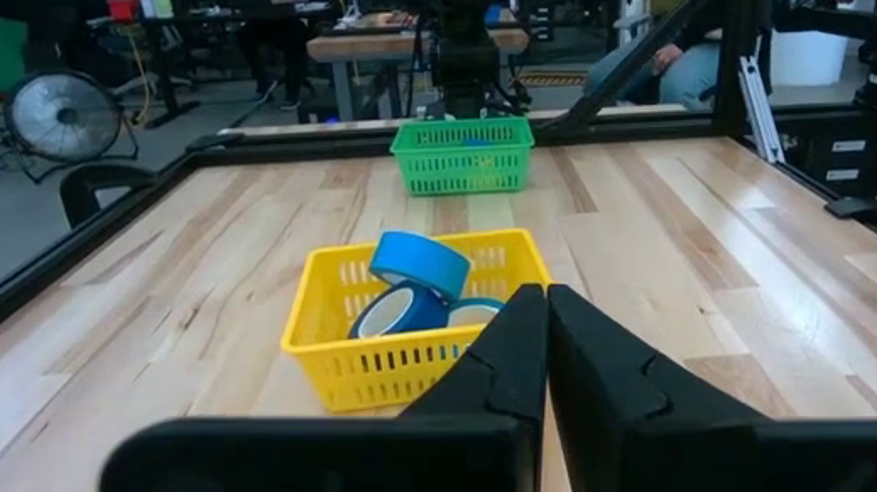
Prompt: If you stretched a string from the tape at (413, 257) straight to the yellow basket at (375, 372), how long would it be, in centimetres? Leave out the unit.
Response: 6.9

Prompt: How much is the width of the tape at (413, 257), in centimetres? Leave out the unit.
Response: 2.6

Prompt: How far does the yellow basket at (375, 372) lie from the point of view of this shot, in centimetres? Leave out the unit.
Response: 29.5

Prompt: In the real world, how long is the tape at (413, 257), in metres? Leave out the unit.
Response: 0.058

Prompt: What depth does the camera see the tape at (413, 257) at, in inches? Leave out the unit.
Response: 12.9

